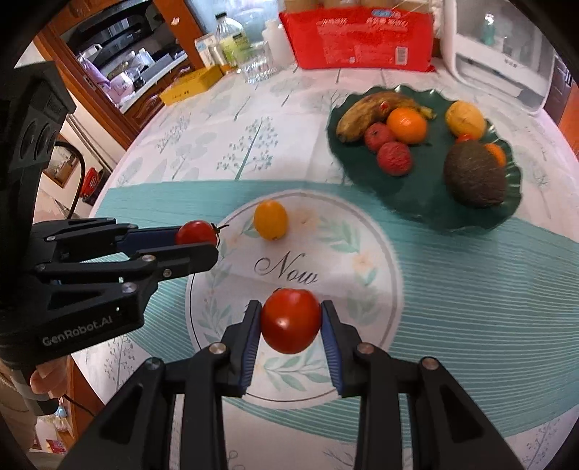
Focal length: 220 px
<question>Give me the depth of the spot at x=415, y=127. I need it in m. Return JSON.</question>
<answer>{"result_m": 0.177}</answer>
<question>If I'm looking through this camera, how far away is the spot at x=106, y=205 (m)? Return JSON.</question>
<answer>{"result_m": 0.355}</answer>
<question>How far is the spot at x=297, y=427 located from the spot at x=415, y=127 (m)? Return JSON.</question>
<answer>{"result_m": 0.301}</answer>
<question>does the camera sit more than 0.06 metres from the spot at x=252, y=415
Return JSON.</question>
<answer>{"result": true}</answer>
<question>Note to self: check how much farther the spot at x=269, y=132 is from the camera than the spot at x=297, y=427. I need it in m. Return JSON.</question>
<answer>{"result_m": 0.143}</answer>
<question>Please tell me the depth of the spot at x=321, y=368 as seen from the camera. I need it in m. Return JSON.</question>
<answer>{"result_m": 0.153}</answer>
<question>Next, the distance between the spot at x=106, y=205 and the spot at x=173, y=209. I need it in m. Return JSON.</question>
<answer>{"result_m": 0.262}</answer>
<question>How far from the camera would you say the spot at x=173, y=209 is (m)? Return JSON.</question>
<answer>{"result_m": 0.269}</answer>
